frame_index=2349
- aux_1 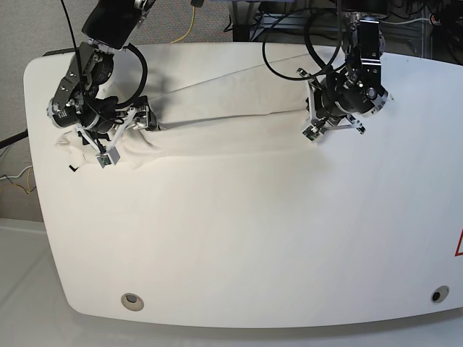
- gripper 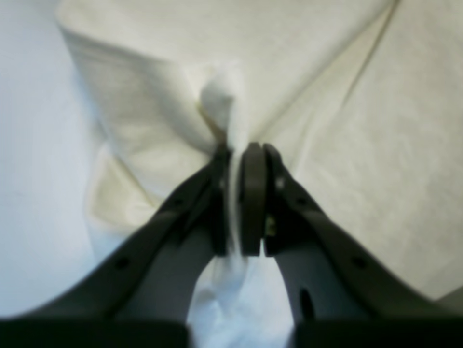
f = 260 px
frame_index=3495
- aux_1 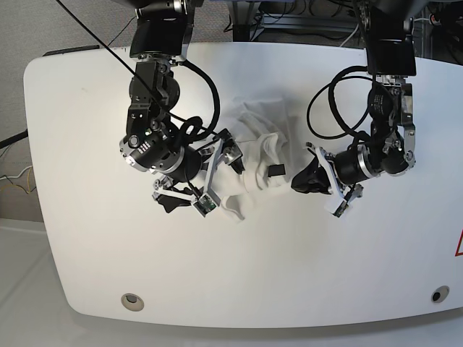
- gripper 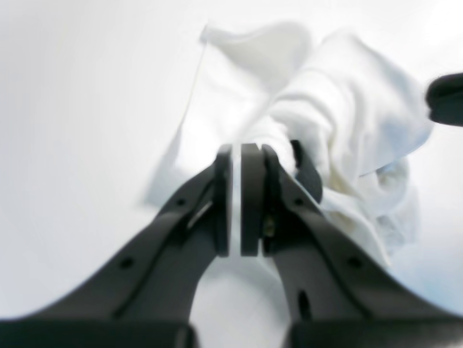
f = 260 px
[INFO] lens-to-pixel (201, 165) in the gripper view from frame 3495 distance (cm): 21
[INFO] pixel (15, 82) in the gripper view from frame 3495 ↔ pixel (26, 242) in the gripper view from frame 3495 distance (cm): 11
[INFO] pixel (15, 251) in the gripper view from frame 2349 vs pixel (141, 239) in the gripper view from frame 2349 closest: pixel (141, 239) in the gripper view from frame 2349
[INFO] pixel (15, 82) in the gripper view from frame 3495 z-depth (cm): 20
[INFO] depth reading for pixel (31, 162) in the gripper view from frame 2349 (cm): 13
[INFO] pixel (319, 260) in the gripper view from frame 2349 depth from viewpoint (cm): 7
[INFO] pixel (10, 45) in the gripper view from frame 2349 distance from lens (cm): 11
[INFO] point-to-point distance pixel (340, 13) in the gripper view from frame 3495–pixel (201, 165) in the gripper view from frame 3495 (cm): 25
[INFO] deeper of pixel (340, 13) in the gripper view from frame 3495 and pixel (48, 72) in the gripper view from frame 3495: pixel (340, 13) in the gripper view from frame 3495
